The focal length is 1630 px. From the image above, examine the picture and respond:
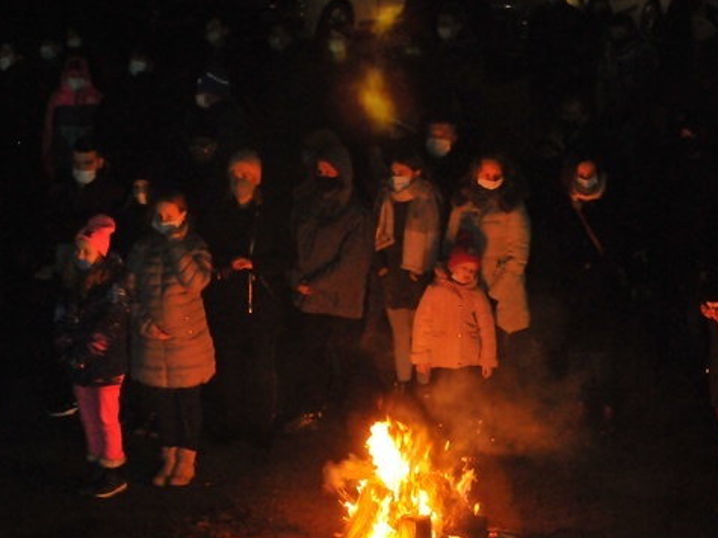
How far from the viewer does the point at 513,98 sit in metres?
15.8

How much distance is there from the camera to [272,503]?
33.4ft

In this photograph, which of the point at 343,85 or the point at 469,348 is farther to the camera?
the point at 343,85

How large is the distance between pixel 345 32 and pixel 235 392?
5437 millimetres

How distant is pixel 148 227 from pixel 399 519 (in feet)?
9.19

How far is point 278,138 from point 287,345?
3344 millimetres

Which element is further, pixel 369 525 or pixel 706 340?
pixel 706 340

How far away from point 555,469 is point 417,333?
1261 mm

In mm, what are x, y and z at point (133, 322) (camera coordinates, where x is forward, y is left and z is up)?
(10362, 1430, -341)

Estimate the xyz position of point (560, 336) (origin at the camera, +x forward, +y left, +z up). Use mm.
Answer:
(11348, -1400, -469)

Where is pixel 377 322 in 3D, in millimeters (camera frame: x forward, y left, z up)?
(11319, -126, -372)

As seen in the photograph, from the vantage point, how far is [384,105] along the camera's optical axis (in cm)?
1393

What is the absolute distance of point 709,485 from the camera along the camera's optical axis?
10261mm

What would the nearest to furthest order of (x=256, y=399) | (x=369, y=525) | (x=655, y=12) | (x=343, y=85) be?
(x=369, y=525) → (x=256, y=399) → (x=343, y=85) → (x=655, y=12)

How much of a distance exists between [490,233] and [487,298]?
436mm

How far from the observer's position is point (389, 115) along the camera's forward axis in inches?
541

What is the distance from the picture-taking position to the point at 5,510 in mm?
10075

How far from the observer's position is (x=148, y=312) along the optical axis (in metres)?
10.3

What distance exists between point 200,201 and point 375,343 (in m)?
1.57

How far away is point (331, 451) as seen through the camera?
1101 cm

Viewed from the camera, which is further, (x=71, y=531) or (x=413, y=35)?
(x=413, y=35)

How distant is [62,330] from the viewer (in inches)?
404

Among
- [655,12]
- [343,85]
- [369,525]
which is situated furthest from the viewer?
[655,12]
